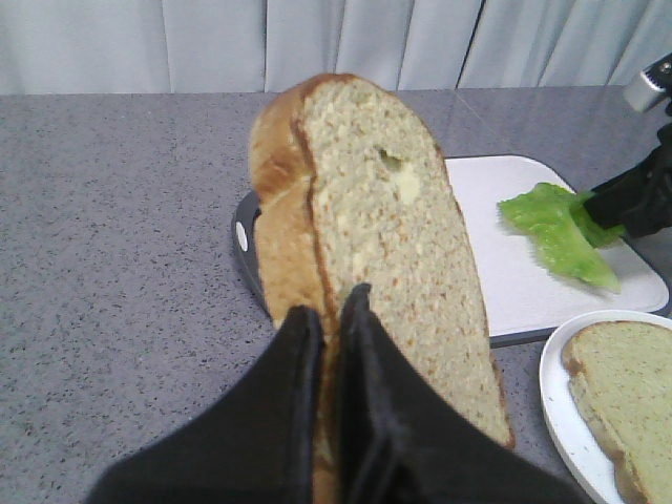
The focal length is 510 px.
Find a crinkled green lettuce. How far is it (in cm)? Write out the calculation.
Location: (549, 212)
Edge pixels: (531, 191), (619, 284)
Span in the image = sqrt((619 - 531)^2 + (284 - 191)^2) = 128 px
Actual span: about 11.5 cm
Distance from the camera = focal length * actual span / span in the image = 510 * 11.5 / 128 = 45.8 cm
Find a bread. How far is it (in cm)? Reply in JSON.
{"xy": [616, 361], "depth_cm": 35.6}
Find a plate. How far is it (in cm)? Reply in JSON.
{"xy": [580, 450], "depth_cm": 31.9}
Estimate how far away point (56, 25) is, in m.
0.563
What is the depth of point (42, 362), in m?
0.334
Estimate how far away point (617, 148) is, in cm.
66.0
